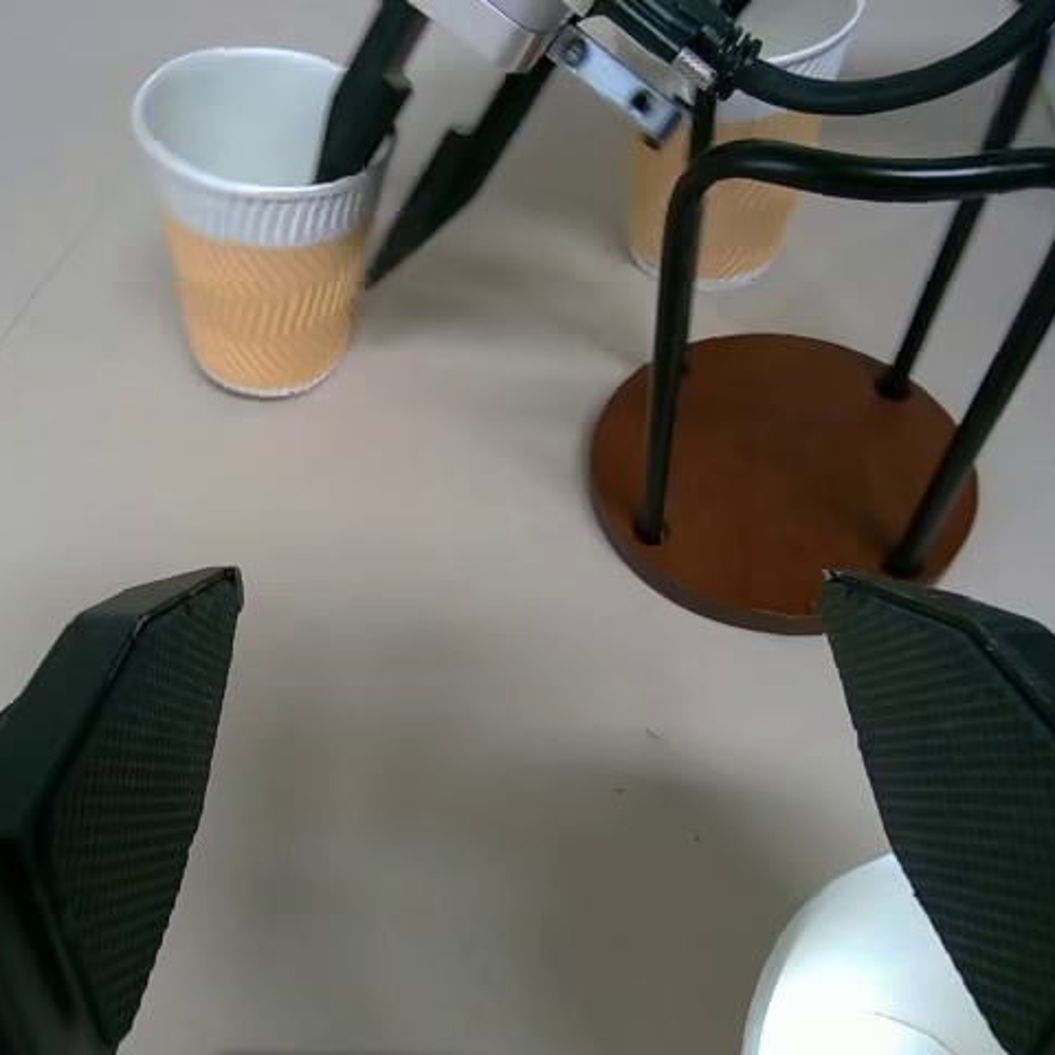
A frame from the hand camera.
What's the range from the camera to the paper cup at 267,242, in inches? Format: JSON

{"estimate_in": 9}

How long do you think the paper cup at 267,242 is, in inches? Format: JSON

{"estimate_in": 4}

Measured side to side, is the paper cup at 267,242 larger than 5.4 inches? Format: JSON

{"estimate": false}

